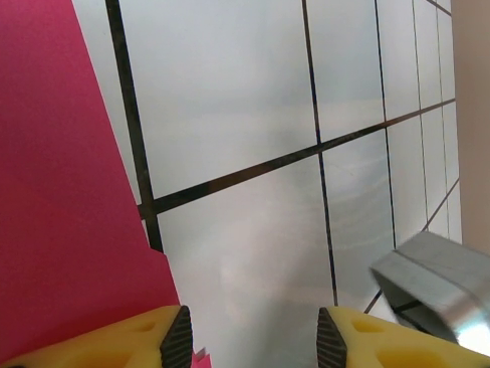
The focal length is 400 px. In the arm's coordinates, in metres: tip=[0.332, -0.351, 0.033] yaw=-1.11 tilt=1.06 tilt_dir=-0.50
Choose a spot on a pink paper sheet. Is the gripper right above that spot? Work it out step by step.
Pink paper sheet: pixel (43, 259)
Spot straight below the gripper: (178, 308)
Gap right in the image ~ -0.038 m
Gap up in the image ~ 0.018 m
Image right, in the arm's axes = (cos(yaw), sin(yaw)) = (cos(-1.11), sin(-1.11)) = (0.445, -0.896)
Image up, in the arm's axes = (-sin(yaw), cos(yaw)) = (0.896, 0.445)
Move = gap right * image right + gap up * image up = -0.038 * (0.445, -0.896) + 0.018 * (0.896, 0.445) = (-0.001, 0.042) m
Goal = tip + move = (0.332, -0.351) + (-0.001, 0.042) = (0.331, -0.309) m
Distance to move = sqrt((-0.001)**2 + 0.042**2) = 0.042 m
Lined up (within 0.02 m)? 0.042 >= 0.02, so no
